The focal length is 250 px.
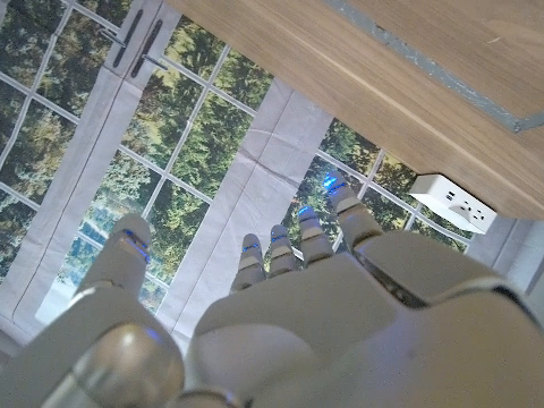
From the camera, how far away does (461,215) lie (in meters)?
0.491

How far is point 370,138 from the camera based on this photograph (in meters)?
0.535

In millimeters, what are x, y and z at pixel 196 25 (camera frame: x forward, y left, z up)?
(537, 158, 342)

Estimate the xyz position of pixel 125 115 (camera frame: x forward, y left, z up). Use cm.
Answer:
(54.3, 31.3, 17.4)

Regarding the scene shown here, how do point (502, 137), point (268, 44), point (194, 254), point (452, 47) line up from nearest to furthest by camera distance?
point (452, 47) < point (502, 137) < point (268, 44) < point (194, 254)

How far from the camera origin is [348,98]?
1.446 ft

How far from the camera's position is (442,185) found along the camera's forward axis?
485mm

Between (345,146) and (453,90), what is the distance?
256mm

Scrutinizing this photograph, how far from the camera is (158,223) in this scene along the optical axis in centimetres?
54.2

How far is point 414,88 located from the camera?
32.9cm

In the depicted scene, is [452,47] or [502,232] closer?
[452,47]

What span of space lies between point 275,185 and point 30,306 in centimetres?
59.0

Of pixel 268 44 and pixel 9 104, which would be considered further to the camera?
pixel 9 104

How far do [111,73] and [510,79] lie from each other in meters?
0.654

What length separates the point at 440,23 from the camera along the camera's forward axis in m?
0.233

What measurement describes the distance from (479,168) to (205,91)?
51.5cm

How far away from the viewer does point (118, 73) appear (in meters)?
0.541

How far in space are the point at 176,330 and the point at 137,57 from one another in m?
0.539

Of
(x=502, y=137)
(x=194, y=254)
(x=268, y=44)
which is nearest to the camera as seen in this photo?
(x=502, y=137)

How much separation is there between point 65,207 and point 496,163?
79.3 cm

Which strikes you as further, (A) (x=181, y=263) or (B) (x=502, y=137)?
(A) (x=181, y=263)

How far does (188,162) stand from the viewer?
543 millimetres

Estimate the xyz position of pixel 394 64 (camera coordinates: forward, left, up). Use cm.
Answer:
(30.8, -14.7, 15.4)
